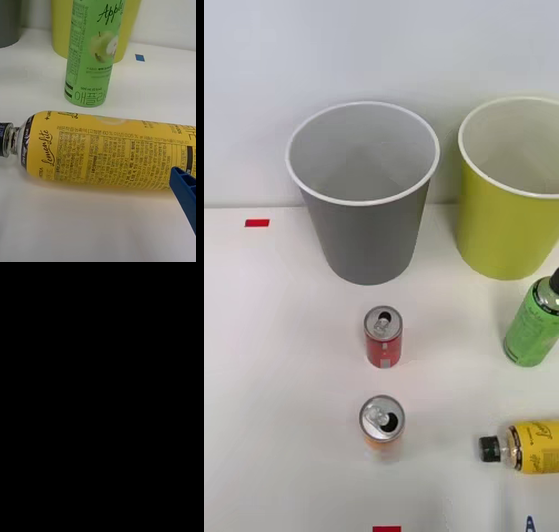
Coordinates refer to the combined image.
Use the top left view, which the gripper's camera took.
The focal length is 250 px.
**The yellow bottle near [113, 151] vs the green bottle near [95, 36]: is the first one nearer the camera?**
yes

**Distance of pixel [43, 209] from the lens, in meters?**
0.217

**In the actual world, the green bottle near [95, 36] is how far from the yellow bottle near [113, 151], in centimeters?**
15.0

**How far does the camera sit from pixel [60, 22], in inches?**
17.3

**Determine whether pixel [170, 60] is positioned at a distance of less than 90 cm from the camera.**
yes

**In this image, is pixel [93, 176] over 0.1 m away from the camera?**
yes

